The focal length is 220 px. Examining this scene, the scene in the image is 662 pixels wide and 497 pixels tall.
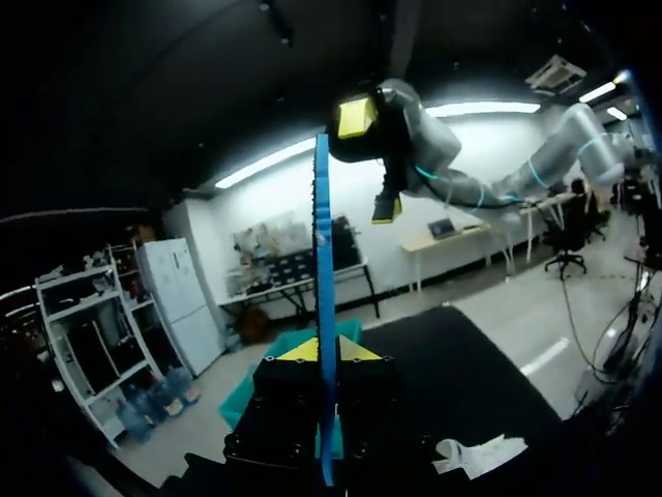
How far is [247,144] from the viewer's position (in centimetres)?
287.4

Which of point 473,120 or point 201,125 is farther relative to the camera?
point 473,120

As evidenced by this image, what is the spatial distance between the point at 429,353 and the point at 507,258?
275.9 cm

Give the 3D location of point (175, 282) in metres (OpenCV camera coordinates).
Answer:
(-2.152, 0.376, 2.421)

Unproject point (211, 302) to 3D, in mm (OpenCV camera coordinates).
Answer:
(-1869, 745, 2960)

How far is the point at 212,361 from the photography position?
8.348 feet

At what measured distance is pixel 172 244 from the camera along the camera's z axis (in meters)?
2.522

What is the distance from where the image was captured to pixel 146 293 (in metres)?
1.961

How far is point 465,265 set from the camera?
9.749 feet

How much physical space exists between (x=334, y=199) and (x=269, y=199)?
3.470 feet

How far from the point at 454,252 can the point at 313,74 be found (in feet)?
10.627

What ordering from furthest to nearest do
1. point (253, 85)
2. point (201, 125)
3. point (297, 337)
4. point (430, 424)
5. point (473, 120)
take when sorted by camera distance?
point (473, 120) → point (201, 125) → point (253, 85) → point (297, 337) → point (430, 424)

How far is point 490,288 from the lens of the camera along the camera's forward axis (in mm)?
2173

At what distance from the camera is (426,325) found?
74.2cm

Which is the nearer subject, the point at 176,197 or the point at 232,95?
the point at 232,95

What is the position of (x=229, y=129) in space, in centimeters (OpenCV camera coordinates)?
(-157.0, -189.9, 266.2)

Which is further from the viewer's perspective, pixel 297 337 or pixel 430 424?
pixel 297 337

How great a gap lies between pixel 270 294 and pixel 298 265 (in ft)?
3.125

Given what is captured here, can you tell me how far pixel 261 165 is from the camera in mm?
2786

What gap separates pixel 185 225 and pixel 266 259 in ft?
4.838

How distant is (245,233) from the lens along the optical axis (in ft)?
11.232

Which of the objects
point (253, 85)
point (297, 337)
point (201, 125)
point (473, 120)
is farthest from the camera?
point (473, 120)

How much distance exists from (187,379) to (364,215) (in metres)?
3.067
